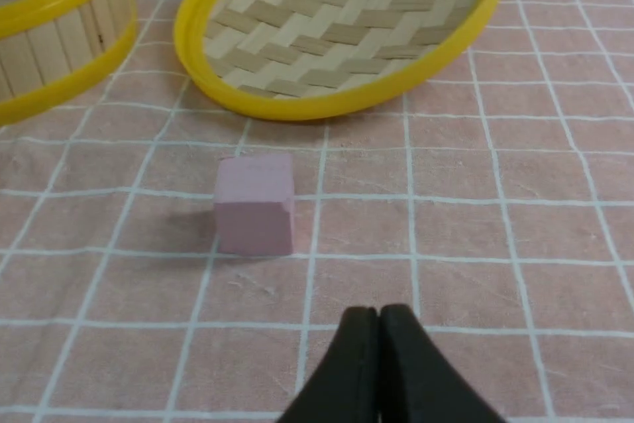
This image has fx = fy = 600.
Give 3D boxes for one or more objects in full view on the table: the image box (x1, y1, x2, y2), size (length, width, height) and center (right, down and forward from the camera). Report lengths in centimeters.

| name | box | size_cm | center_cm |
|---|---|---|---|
| pink cube | [214, 154, 294, 255] | [3.5, 3.3, 3.6] | [-2.8, -0.1, 29.1] |

